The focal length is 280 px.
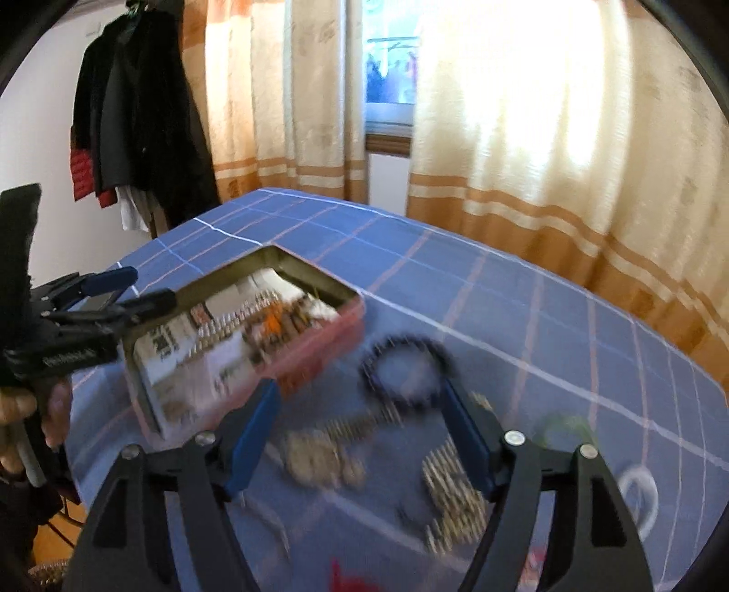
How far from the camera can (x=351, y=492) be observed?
0.507 feet

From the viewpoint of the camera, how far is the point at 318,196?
53.8 cm

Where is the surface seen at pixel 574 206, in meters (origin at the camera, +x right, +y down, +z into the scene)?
(0.568, -0.273, 0.518)

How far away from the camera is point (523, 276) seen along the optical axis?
1.082 feet

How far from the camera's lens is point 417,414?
198 millimetres

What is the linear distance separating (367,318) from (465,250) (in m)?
0.20

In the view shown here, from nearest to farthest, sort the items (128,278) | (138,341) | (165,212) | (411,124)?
(128,278) < (138,341) < (411,124) < (165,212)

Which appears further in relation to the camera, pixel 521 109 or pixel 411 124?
pixel 411 124

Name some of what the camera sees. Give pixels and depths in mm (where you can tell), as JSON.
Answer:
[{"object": "pink outer wall", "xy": [319, 337], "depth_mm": 205}, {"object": "green ring", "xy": [565, 426]}, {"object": "wristwatch", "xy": [319, 460], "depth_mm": 163}, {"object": "white ring", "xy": [638, 492]}, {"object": "metal band", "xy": [451, 492]}, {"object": "orange tassel", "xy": [274, 321], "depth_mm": 258}]

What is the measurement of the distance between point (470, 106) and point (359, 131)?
1.136 feet

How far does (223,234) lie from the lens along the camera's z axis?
425mm

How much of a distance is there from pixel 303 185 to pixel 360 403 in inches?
31.06

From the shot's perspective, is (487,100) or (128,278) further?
(487,100)

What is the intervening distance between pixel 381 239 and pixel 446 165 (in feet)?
1.43

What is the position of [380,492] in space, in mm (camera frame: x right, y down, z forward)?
(16, 118, 154)

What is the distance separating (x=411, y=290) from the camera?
30.9 centimetres

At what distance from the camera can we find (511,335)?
10.10 inches

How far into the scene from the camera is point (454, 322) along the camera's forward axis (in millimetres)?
271
